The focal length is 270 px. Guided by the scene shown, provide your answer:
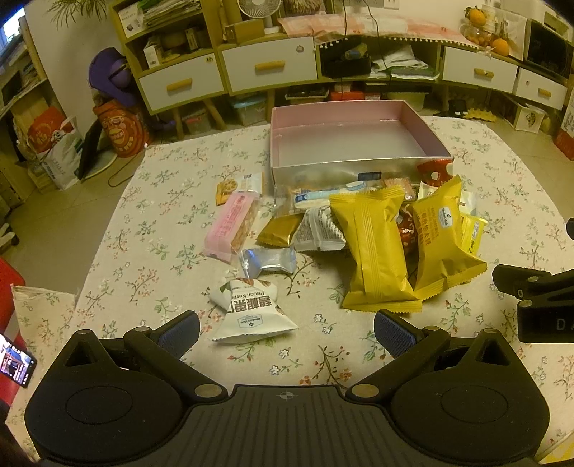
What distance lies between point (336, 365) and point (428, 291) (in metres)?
0.107

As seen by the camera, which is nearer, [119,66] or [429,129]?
[429,129]

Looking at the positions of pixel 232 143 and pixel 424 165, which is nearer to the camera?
pixel 424 165

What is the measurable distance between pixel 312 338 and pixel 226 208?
187 mm

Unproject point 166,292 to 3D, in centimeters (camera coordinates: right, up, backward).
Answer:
(-14.5, -5.3, -29.4)

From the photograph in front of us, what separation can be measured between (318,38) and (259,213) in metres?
0.889

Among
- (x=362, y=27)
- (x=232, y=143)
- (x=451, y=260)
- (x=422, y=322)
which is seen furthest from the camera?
(x=362, y=27)

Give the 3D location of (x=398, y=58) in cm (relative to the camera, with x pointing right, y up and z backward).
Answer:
(47.2, 81.0, -86.0)

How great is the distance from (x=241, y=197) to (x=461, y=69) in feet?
3.889

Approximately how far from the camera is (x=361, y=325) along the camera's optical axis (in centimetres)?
23.8

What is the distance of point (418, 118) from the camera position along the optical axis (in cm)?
37.5

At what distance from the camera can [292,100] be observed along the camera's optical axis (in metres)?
1.044

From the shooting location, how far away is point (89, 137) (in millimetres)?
1021

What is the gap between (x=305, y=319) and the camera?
25.3 centimetres

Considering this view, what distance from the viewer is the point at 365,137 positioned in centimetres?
42.2

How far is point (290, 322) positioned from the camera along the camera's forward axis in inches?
8.74

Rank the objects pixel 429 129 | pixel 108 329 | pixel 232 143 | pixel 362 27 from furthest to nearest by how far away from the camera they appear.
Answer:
pixel 362 27, pixel 232 143, pixel 429 129, pixel 108 329

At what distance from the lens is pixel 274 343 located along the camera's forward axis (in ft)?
0.791

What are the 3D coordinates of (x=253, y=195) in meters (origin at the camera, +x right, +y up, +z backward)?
(-0.044, 0.067, -0.340)

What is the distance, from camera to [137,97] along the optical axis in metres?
0.988

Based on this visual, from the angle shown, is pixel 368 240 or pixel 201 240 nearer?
pixel 368 240

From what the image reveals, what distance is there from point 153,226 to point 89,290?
0.463 ft

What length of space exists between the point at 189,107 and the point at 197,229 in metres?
0.999
